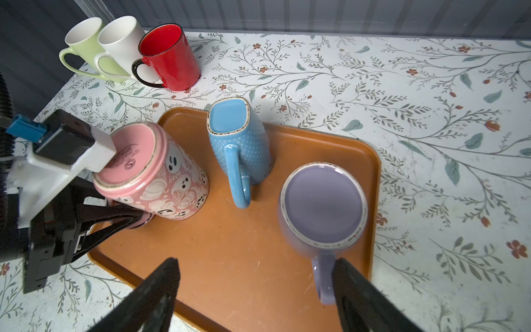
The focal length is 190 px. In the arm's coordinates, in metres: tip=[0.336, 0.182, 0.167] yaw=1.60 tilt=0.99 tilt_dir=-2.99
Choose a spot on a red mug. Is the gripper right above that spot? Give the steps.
Red mug: pixel (177, 57)
Going straight down, the gripper lands at: (276, 270)
Gap right in the picture ≈ -0.156 m
Gap up in the picture ≈ 0.325 m
Picture right, in the arm's axes = (cos(yaw), sin(yaw)) = (cos(1.60), sin(1.60)) = (-0.029, 1.000)
Picture up, in the arm's axes = (-sin(yaw), cos(yaw)) = (-1.000, -0.029)
Move = gap right × picture right + gap up × picture up = -0.156 × (-0.029, 1.000) + 0.325 × (-1.000, -0.029) = (-0.320, -0.165) m
Goal = tip + move = (0.336, 0.182) + (-0.320, -0.165) = (0.016, 0.017) m
Length of the move = √((-0.320)² + (-0.165)²) = 0.360 m
Lined up (within 0.02 m)? 0.360 ≥ 0.02, so no
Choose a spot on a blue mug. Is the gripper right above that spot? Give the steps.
Blue mug: pixel (238, 137)
Going straight down, the gripper lands at: (276, 270)
Gap right in the picture ≈ -0.025 m
Gap up in the picture ≈ 0.116 m
Picture right, in the arm's axes = (cos(yaw), sin(yaw)) = (cos(1.60), sin(1.60)) = (-0.029, 1.000)
Picture up, in the arm's axes = (-sin(yaw), cos(yaw)) = (-1.000, -0.029)
Move = gap right × picture right + gap up × picture up = -0.025 × (-0.029, 1.000) + 0.116 × (-1.000, -0.029) = (-0.115, -0.028) m
Goal = tip + move = (0.336, 0.182) + (-0.115, -0.028) = (0.221, 0.154) m
Length of the move = √((-0.115)² + (-0.028)²) = 0.118 m
Lined up (within 0.02 m)? 0.118 ≥ 0.02, so no
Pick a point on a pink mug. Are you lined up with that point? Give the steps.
Pink mug: pixel (152, 178)
Going straight down, the gripper lands at: (276, 270)
Gap right in the picture ≈ -0.112 m
Gap up in the picture ≈ 0.077 m
Picture right, in the arm's axes = (cos(yaw), sin(yaw)) = (cos(1.60), sin(1.60)) = (-0.029, 1.000)
Picture up, in the arm's axes = (-sin(yaw), cos(yaw)) = (-1.000, -0.029)
Move = gap right × picture right + gap up × picture up = -0.112 × (-0.029, 1.000) + 0.077 × (-1.000, -0.029) = (-0.074, -0.114) m
Goal = tip + move = (0.336, 0.182) + (-0.074, -0.114) = (0.262, 0.068) m
Length of the move = √((-0.074)² + (-0.114)²) = 0.136 m
Lined up (within 0.02 m)? 0.136 ≥ 0.02, so no
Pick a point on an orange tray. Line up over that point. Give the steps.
Orange tray: pixel (247, 287)
Going straight down, the gripper lands at: (276, 270)
Gap right in the picture ≈ -0.036 m
Gap up in the picture ≈ -0.017 m
Picture right, in the arm's axes = (cos(yaw), sin(yaw)) = (cos(1.60), sin(1.60)) = (-0.029, 1.000)
Picture up, in the arm's axes = (-sin(yaw), cos(yaw)) = (-1.000, -0.029)
Move = gap right × picture right + gap up × picture up = -0.036 × (-0.029, 1.000) + (-0.017) × (-1.000, -0.029) = (0.018, -0.036) m
Goal = tip + move = (0.336, 0.182) + (0.018, -0.036) = (0.354, 0.146) m
Length of the move = √(0.018² + (-0.036)²) = 0.040 m
Lined up already (within 0.02 m)? 0.040 ≥ 0.02, so no
